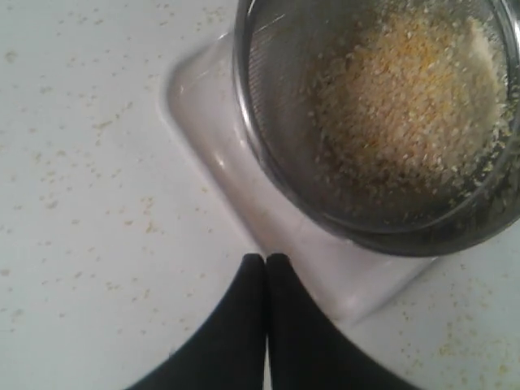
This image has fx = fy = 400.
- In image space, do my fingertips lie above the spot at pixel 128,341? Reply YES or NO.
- YES.
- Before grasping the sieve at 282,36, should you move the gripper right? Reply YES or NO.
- YES.
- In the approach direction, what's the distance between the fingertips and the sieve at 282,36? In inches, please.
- Around 6.4 inches forward.
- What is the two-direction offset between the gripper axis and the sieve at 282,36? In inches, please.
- Go 0.5 inches right and 2.6 inches up.
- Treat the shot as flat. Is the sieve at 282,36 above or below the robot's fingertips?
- The sieve at 282,36 appears above the robot's fingertips in the shot.
